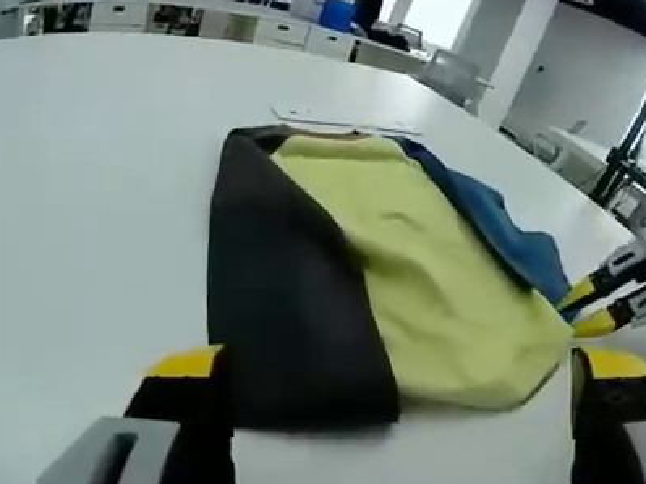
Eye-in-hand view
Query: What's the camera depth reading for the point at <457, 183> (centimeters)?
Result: About 42.3 cm
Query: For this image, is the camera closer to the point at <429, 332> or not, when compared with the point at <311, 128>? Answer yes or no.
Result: Yes
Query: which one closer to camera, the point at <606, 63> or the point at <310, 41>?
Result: The point at <310, 41>
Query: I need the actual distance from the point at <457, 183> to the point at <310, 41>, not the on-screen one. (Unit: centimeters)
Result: About 227.3 cm
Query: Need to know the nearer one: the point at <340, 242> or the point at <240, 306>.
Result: The point at <240, 306>
